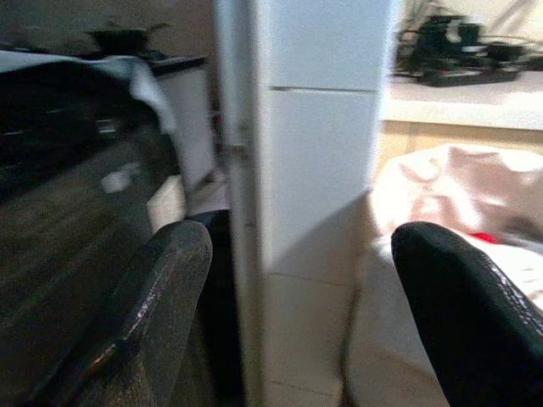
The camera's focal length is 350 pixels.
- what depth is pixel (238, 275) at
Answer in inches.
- Estimated at 21.9 in.
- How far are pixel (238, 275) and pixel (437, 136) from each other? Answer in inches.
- 16.2 in
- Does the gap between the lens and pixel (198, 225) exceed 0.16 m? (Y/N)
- N
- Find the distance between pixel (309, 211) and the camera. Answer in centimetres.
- About 47.1 cm.
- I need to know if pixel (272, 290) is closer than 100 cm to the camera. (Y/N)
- Y
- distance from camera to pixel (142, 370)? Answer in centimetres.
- The camera is 6.0 cm from pixel (142, 370).
